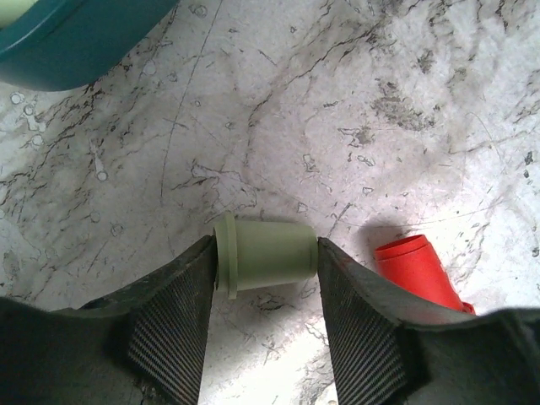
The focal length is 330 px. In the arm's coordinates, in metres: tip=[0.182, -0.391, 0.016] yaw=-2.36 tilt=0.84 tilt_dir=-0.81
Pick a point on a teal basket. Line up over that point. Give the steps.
Teal basket: pixel (64, 44)
Spot straight below the gripper: (255, 243)
Error right in the picture ~ -0.063 m
Error up in the picture ~ 0.073 m
Picture right, in the arm's axes = (cos(yaw), sin(yaw)) = (cos(-2.36), sin(-2.36)) = (-0.710, -0.704)
Picture up, in the arm's axes = (-sin(yaw), cos(yaw)) = (0.704, -0.710)
Move = error right * picture right + error up * picture up = -0.063 * (-0.710, -0.704) + 0.073 * (0.704, -0.710) = (0.096, -0.007) m
Goal = tip + move = (0.182, -0.391) + (0.096, -0.007) = (0.278, -0.398) m
Length of the move = sqrt(0.096**2 + (-0.007)**2) = 0.096 m
Lined up before moving (within 0.02 m)? 0.096 >= 0.02, so no
